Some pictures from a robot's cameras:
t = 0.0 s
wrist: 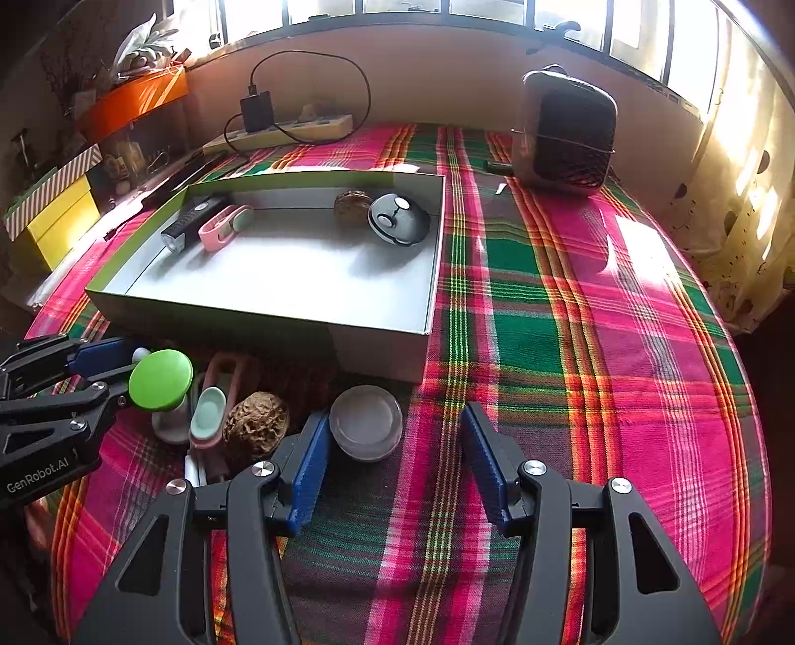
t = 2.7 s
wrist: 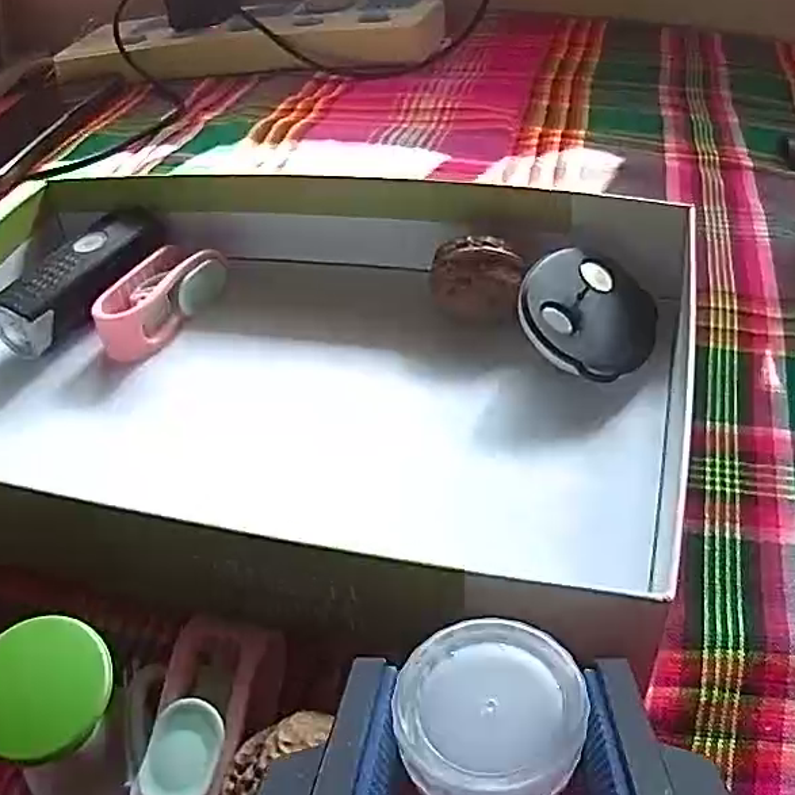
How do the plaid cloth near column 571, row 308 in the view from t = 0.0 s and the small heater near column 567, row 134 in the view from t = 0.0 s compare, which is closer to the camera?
the plaid cloth
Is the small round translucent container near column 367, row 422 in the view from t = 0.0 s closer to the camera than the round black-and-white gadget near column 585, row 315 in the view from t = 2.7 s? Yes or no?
yes
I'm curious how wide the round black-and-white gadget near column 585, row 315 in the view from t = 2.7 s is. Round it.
0.04 meters
